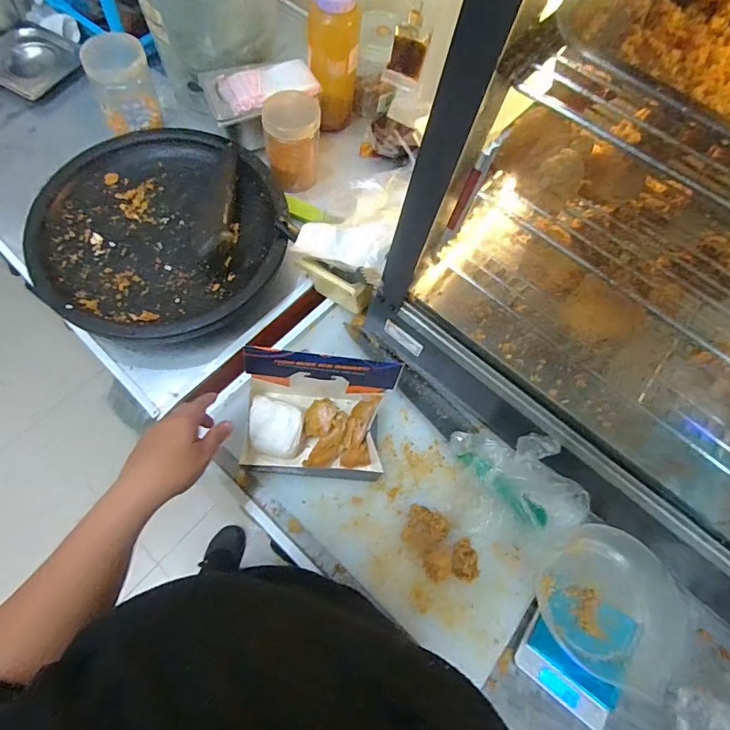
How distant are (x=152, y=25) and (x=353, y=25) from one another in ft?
1.062

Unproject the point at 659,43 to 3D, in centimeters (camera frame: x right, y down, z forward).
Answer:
(21.4, -23.7, 35.2)

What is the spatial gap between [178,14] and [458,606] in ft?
3.130

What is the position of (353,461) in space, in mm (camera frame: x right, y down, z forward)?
(-19, 128, 615)

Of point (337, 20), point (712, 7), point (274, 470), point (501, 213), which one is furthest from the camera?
point (337, 20)

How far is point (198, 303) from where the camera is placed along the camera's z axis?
2.045 ft

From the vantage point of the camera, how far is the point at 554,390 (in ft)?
1.863

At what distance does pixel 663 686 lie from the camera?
55.5cm

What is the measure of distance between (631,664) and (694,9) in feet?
2.101

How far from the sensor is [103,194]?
2.212 ft

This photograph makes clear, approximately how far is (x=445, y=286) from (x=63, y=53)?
2.845 feet

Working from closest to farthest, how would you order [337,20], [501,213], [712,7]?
1. [712,7]
2. [501,213]
3. [337,20]

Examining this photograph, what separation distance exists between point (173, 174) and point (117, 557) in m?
0.571

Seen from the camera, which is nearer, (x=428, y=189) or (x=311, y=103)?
(x=428, y=189)

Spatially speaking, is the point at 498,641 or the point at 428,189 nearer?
the point at 428,189

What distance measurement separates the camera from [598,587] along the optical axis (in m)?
0.583

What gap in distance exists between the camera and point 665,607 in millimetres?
573

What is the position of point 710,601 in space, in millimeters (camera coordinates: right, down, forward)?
(422, 292, 623)

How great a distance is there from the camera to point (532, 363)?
0.581 m

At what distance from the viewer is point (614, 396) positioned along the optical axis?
0.571 metres

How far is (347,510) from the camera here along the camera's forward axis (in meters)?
0.592

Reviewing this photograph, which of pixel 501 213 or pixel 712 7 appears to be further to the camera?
pixel 501 213

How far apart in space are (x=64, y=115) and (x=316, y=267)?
590mm
